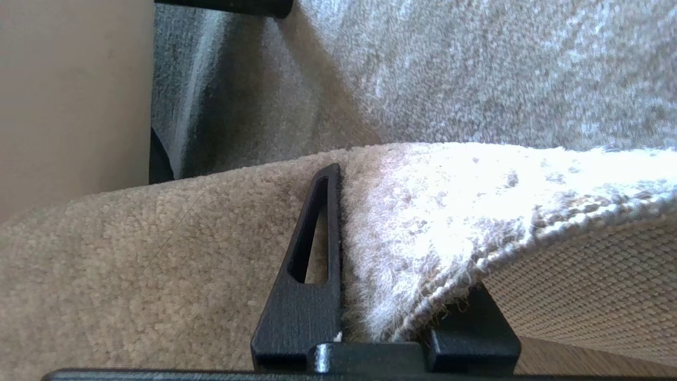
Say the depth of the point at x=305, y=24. Approximately 35.5cm
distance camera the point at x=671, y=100 Approximately 16.2cm
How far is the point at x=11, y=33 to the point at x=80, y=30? Approximately 3.2cm
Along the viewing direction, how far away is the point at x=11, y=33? Approximately 18.0cm
